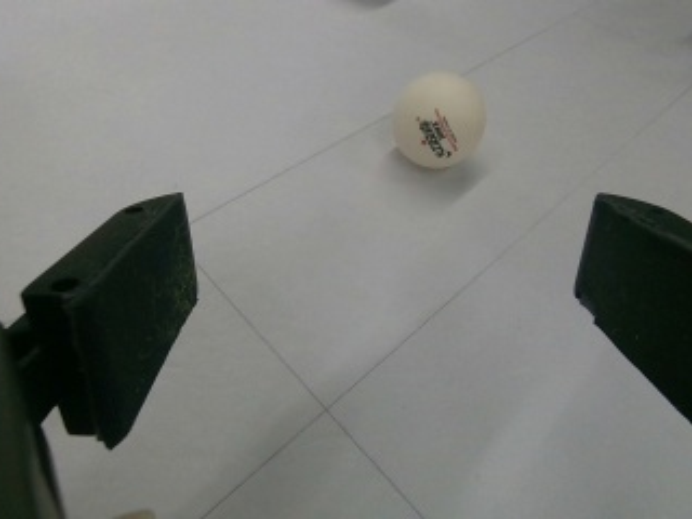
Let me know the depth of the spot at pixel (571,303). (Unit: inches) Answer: about 6.8 inches
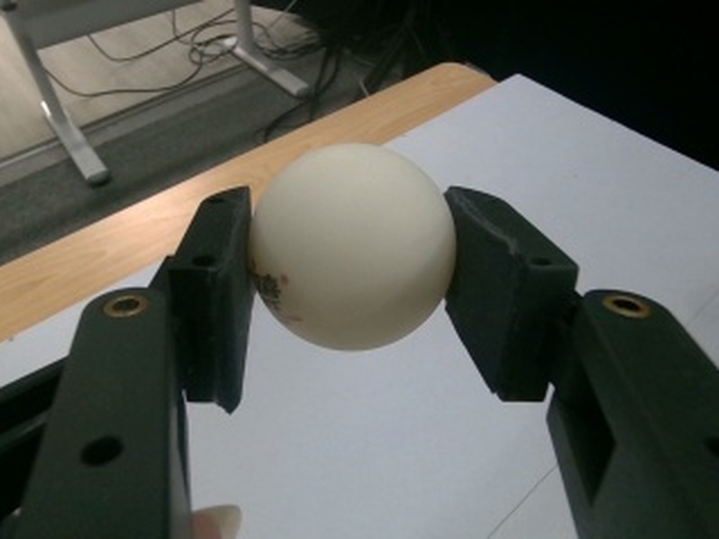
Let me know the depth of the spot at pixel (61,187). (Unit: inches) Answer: about 56.5 inches
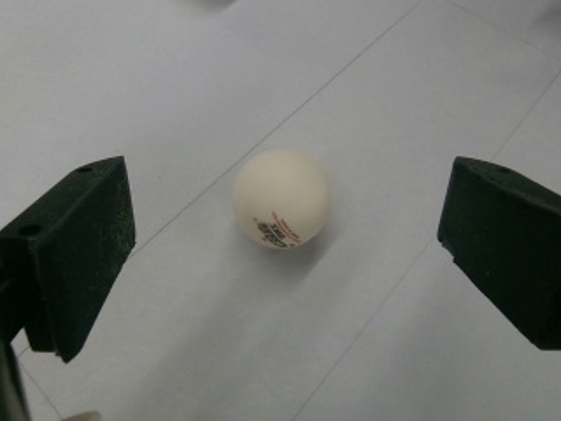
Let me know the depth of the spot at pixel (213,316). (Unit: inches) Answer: about 6.0 inches
